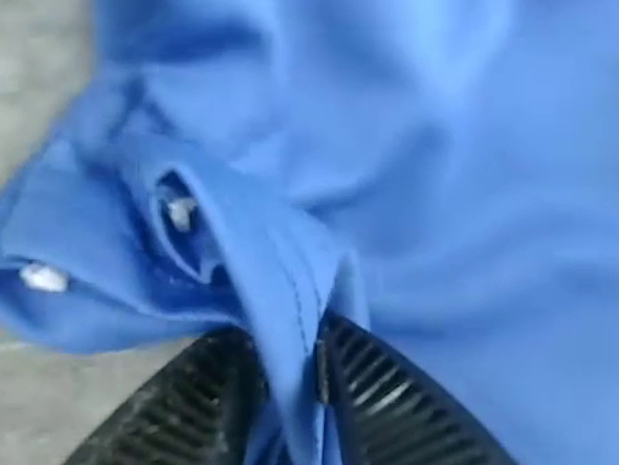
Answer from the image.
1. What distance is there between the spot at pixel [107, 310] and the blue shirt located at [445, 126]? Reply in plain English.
Roughly 8.1 cm.
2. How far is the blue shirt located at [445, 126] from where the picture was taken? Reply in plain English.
13.4 cm, roughly.
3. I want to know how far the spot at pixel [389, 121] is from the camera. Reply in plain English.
13.3 cm from the camera.
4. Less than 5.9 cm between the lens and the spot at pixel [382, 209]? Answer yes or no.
no
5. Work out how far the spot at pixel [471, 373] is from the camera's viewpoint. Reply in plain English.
Its depth is about 15.3 cm.
